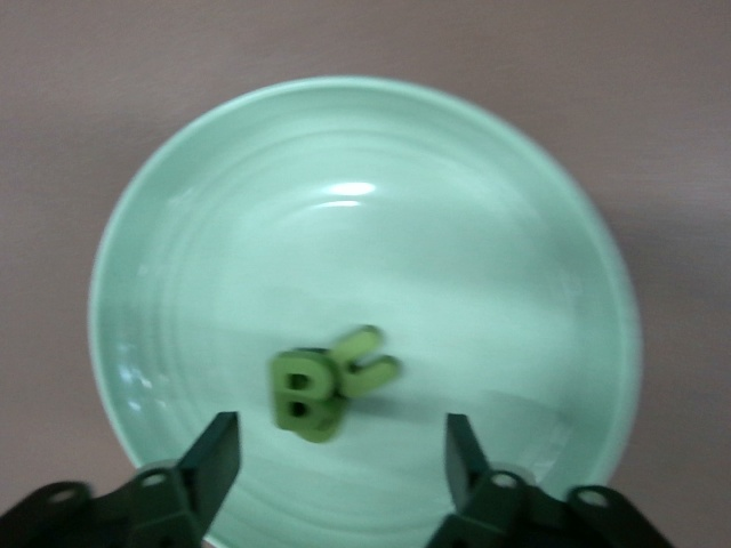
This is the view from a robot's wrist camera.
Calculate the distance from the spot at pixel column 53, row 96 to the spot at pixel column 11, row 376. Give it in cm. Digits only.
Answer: 13.7
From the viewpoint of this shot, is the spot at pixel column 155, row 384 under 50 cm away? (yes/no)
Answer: Yes.
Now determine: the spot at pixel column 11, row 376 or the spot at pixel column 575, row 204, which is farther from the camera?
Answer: spot at pixel column 11, row 376
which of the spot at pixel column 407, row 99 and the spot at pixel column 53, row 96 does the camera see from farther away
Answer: spot at pixel column 53, row 96
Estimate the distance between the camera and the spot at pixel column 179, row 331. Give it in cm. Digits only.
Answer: 18.9
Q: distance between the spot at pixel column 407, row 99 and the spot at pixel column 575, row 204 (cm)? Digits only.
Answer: 6.2
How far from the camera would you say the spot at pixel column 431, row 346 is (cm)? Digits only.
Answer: 17.7
